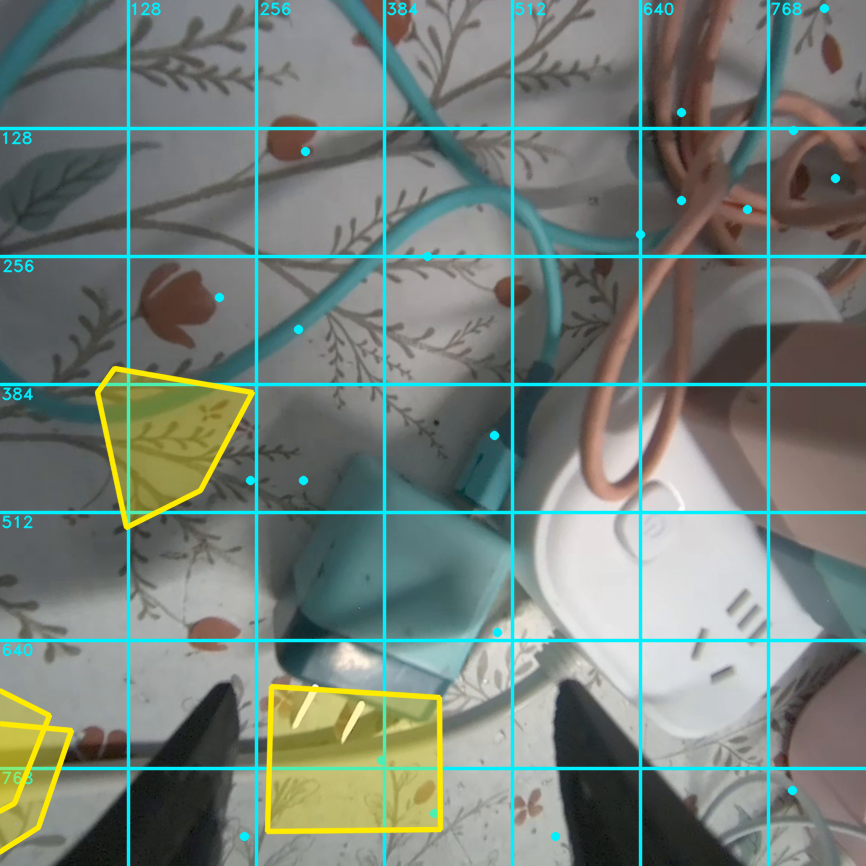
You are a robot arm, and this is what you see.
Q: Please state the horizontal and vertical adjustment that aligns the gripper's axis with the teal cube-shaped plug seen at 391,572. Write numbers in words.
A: right zero centimetres, then up two centimetres
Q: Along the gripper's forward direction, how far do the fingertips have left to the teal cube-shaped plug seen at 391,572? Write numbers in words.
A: two centimetres
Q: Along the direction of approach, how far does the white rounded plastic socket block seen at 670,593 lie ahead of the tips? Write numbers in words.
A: three centimetres
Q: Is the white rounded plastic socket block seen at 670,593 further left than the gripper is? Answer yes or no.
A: no
